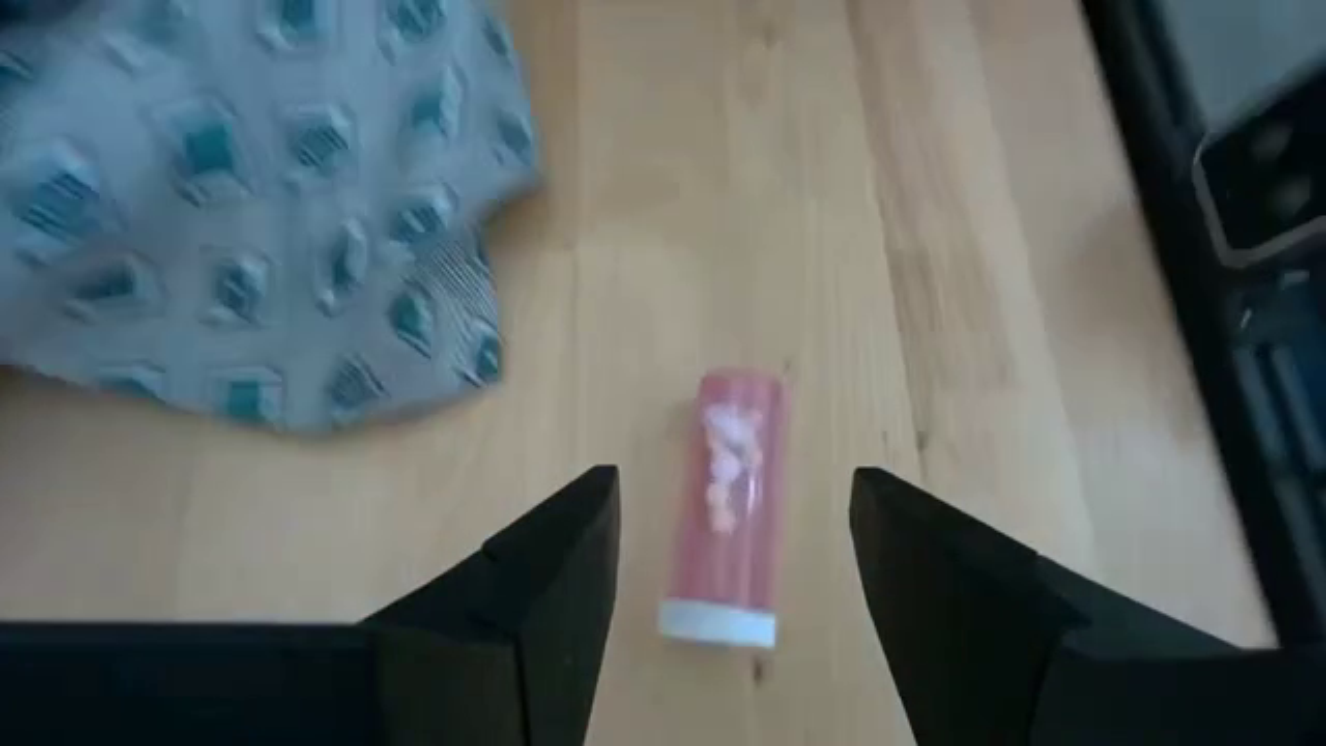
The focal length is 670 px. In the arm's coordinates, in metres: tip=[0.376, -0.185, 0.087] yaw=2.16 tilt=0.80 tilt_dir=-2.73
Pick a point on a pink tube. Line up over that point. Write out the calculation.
Pink tube: pixel (715, 610)
Where the gripper would land: (671, 559)
Gap right in the picture ≈ 0.010 m
Gap up in the picture ≈ -0.012 m
Picture right, in the arm's axes = (cos(yaw), sin(yaw)) = (cos(2.16), sin(2.16)) = (-0.556, 0.831)
Picture up, in the arm's axes = (-sin(yaw), cos(yaw)) = (-0.831, -0.556)
Move = gap right * picture right + gap up * picture up = 0.010 * (-0.556, 0.831) + (-0.012) * (-0.831, -0.556) = (0.004, 0.015) m
Target = tip + move = (0.376, -0.185) + (0.004, 0.015) = (0.380, -0.170) m
Length of the move = sqrt(0.004^2 + 0.015^2) = 0.016 m
Lined up already (within 0.02 m)? 0.016 < 0.02, so yes
